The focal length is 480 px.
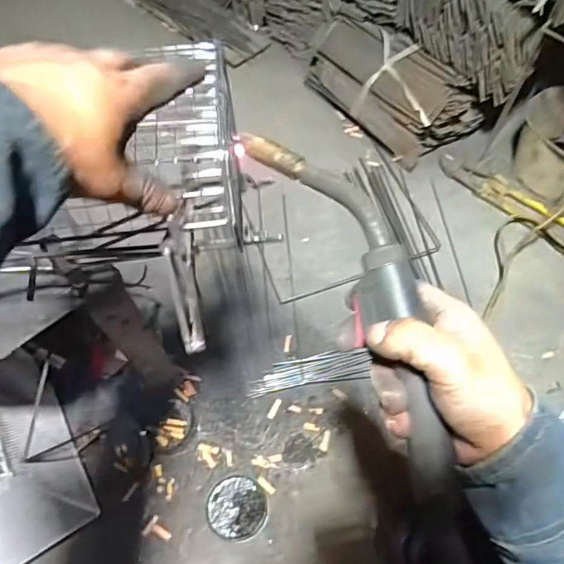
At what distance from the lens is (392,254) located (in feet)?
0.962

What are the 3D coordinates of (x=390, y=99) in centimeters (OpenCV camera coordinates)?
(23.1, -38.3, 102.4)

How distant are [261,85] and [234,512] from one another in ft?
3.283

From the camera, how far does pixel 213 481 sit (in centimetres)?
79.6

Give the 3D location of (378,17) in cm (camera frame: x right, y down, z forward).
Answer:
(20.8, -56.5, 104.9)

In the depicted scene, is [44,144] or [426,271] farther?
[426,271]

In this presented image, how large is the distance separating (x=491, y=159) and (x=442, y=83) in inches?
9.00

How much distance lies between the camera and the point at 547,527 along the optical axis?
0.827 ft

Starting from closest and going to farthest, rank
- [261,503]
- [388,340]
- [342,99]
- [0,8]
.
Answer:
[388,340]
[261,503]
[342,99]
[0,8]

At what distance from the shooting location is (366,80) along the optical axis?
1042 millimetres

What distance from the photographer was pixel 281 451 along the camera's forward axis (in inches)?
31.86

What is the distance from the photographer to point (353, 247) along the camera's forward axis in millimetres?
981

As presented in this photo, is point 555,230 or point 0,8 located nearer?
point 555,230

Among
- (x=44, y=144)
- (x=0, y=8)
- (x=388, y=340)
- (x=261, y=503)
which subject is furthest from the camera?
(x=0, y=8)

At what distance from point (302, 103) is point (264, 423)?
80.6 centimetres

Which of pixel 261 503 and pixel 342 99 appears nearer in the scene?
pixel 261 503

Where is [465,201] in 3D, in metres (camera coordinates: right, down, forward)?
(0.401, -0.175, 1.037)

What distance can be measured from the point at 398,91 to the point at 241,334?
0.594m

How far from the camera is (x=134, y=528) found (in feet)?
2.523

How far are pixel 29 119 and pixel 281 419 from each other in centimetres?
70.8

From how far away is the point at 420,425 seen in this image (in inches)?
10.85

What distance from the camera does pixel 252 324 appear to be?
93.9 centimetres

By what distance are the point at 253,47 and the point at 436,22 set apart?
0.501 m
